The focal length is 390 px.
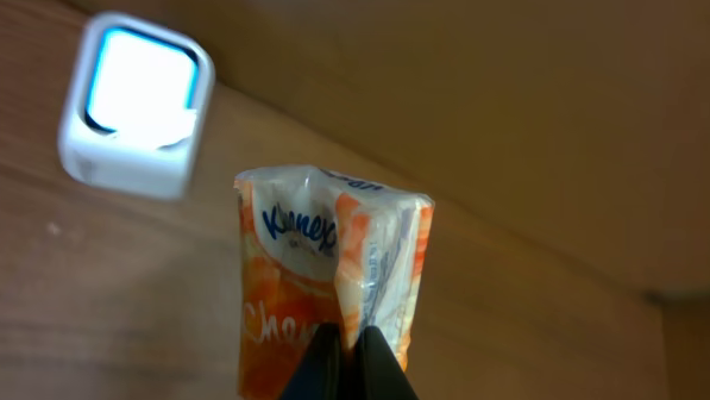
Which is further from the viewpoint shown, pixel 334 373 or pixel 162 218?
pixel 162 218

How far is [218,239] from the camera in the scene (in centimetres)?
36.7

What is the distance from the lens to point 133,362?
12.23 inches

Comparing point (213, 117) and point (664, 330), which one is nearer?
point (213, 117)

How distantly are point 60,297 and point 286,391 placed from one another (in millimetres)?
331

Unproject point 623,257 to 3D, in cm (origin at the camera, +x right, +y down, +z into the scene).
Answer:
(38.5, 8.2, 54.6)

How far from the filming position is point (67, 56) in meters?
0.35

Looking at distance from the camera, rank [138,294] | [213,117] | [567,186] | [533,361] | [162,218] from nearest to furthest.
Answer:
1. [138,294]
2. [162,218]
3. [213,117]
4. [567,186]
5. [533,361]

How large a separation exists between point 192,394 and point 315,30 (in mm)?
327

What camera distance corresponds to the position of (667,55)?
10.62 inches

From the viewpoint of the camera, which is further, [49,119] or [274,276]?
[49,119]

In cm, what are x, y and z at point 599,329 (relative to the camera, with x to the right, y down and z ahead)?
(36.6, 19.3, 57.0)

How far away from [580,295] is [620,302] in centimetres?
9.6

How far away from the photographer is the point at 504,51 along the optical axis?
301 millimetres

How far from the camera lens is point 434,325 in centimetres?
44.6

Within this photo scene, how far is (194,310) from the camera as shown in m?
0.34

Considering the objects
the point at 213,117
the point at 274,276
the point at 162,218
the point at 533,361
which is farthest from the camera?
the point at 533,361

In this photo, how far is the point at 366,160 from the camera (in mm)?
469

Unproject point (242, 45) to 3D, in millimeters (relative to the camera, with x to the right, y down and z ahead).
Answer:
(-107, -146, 365)

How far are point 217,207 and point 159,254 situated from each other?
6.6cm

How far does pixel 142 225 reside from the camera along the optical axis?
1.123 feet

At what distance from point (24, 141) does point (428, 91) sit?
1.155ft

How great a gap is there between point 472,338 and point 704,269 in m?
0.35
